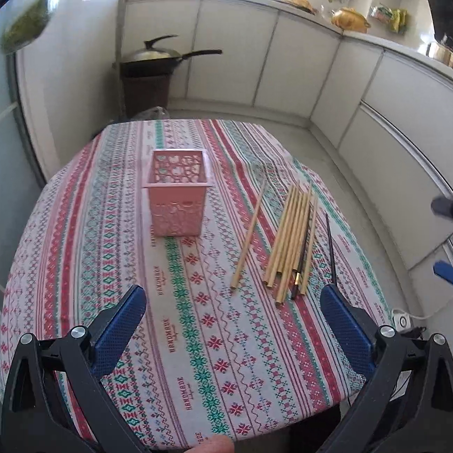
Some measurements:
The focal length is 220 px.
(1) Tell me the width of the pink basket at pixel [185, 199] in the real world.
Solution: ~6.5 cm
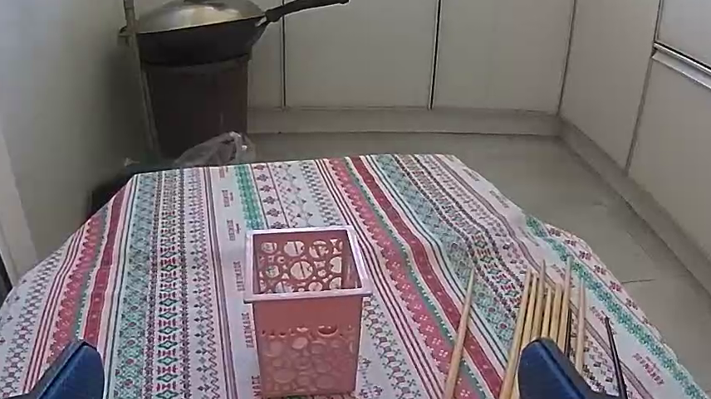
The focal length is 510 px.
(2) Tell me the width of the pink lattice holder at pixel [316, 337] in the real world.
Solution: ~6.8 cm
